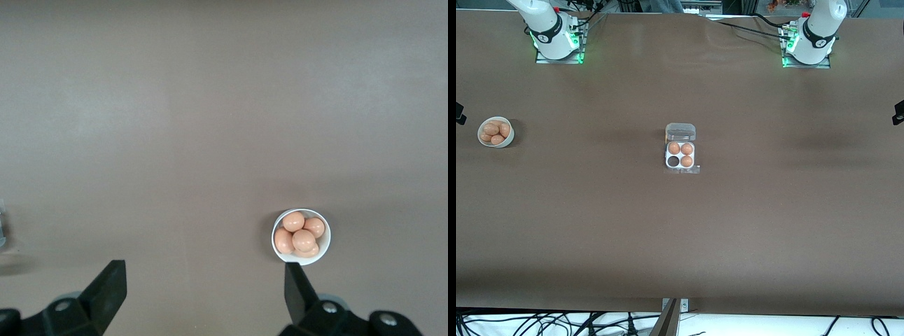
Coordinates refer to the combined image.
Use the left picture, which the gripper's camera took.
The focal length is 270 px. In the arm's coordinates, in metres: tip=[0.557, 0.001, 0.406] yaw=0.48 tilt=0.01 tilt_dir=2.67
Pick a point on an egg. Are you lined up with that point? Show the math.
Egg: at (303, 241)
Where the gripper would land: (220, 177)
Offset right in the picture ≈ 0.157 m
Offset up in the picture ≈ -0.114 m
Picture right, in the arm's axes = (cos(yaw), sin(yaw)) = (cos(0.48), sin(0.48)) = (0.887, 0.462)
Picture up, in the arm's axes = (-sin(yaw), cos(yaw)) = (-0.462, 0.887)
Move = offset right × picture right + offset up × picture up = 0.157 × (0.887, 0.462) + (-0.114) × (-0.462, 0.887) = (0.192, -0.029) m
Goal = tip + move = (0.557, 0.001) + (0.192, -0.029) = (0.749, -0.028) m
Length of the move = √(0.192² + (-0.029)²) = 0.194 m
Lined up (within 0.02 m)? 0.194 ≥ 0.02, so no
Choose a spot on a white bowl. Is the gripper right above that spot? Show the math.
White bowl: at (274, 239)
Where the gripper would land: (220, 177)
Offset right in the picture ≈ 0.109 m
Offset up in the picture ≈ -0.128 m
Picture right, in the arm's axes = (cos(yaw), sin(yaw)) = (cos(0.48), sin(0.48)) = (0.887, 0.462)
Picture up, in the arm's axes = (-sin(yaw), cos(yaw)) = (-0.462, 0.887)
Move = offset right × picture right + offset up × picture up = 0.109 × (0.887, 0.462) + (-0.128) × (-0.462, 0.887) = (0.156, -0.063) m
Goal = tip + move = (0.557, 0.001) + (0.156, -0.063) = (0.713, -0.062) m
Length of the move = √(0.156² + (-0.063)²) = 0.168 m
Lined up (within 0.02 m)? 0.168 ≥ 0.02, so no
